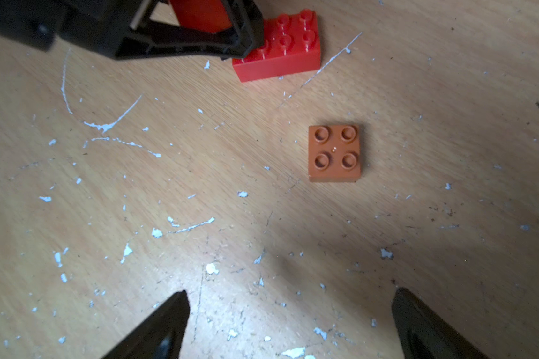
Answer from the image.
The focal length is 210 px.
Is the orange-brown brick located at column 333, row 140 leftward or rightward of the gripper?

Right

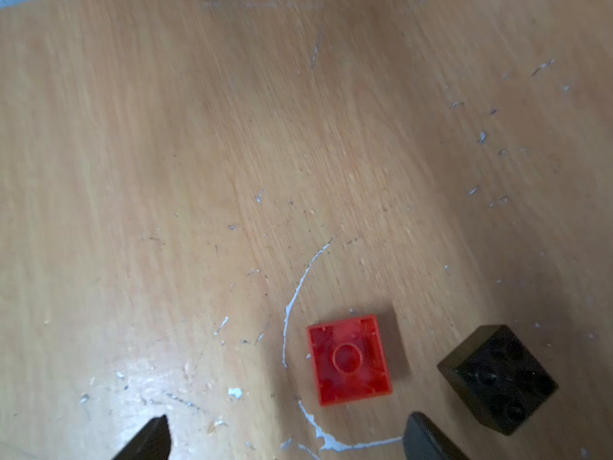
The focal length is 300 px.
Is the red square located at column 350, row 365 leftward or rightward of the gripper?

Right

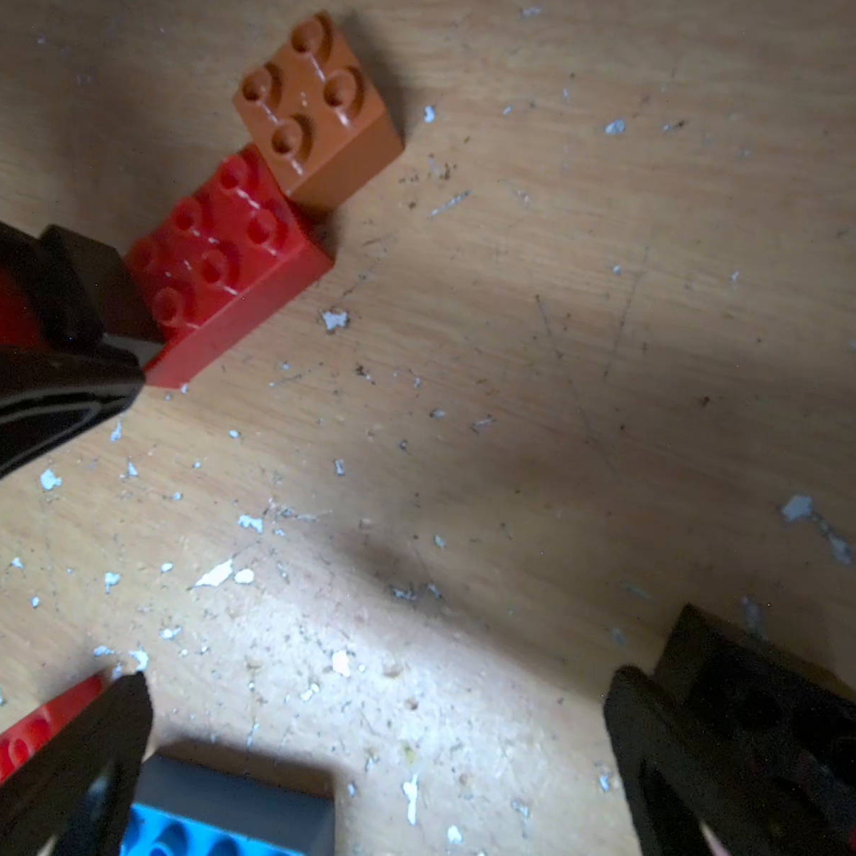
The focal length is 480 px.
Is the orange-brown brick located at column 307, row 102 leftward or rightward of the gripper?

Left

